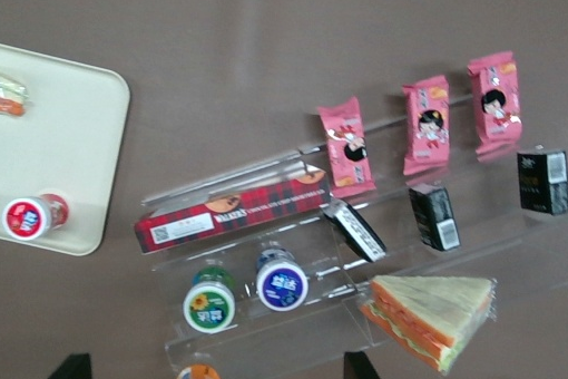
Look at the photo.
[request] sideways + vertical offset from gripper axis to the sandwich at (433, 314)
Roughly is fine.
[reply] Right by 19 cm and down by 8 cm.
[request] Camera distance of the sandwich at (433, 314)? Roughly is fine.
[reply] 41 cm.
